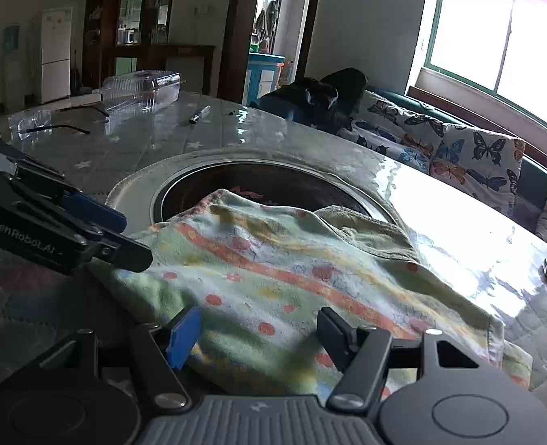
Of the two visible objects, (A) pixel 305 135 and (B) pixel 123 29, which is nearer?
(A) pixel 305 135

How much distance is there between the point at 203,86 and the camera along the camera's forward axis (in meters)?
2.702

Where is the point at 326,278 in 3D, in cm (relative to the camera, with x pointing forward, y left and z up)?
(19.8, -3.6, -3.7)

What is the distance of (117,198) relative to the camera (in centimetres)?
28.4

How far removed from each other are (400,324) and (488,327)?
89 millimetres

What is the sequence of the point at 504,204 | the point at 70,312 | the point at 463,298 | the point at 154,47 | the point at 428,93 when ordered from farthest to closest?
the point at 154,47, the point at 428,93, the point at 504,204, the point at 463,298, the point at 70,312

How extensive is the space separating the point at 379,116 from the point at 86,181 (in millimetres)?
1827

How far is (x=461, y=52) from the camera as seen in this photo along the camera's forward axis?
2.007 meters

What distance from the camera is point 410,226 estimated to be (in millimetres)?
336

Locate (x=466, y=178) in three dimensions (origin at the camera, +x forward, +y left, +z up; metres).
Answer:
(1.529, -1.155, 0.276)

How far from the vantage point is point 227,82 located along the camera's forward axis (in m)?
2.651

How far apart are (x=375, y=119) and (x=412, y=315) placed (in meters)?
1.835

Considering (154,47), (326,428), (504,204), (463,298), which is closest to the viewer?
(326,428)

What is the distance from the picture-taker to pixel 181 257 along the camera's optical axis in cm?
20.7

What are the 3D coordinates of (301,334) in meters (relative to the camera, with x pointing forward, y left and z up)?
(0.157, -0.016, -0.061)

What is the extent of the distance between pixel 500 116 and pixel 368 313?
2742 mm

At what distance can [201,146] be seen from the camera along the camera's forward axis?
43.2 cm

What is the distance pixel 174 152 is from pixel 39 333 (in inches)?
12.27

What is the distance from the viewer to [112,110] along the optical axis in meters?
0.531

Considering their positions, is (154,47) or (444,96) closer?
(444,96)

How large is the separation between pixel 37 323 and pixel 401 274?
10.61 inches

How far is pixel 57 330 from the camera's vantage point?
0.145 metres

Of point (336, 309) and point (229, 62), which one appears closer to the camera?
point (336, 309)
